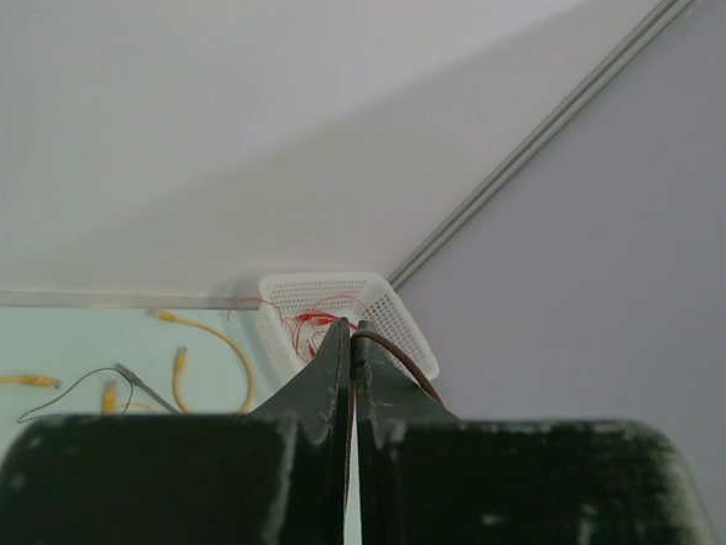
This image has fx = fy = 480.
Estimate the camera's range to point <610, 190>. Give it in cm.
81.7 centimeters.

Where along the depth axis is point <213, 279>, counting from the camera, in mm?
844 millimeters.

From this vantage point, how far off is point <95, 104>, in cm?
50.8 centimeters.

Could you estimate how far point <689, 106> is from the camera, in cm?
75.0 centimeters.

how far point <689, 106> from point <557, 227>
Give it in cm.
26.9 centimeters.

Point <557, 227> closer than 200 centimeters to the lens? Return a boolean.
True

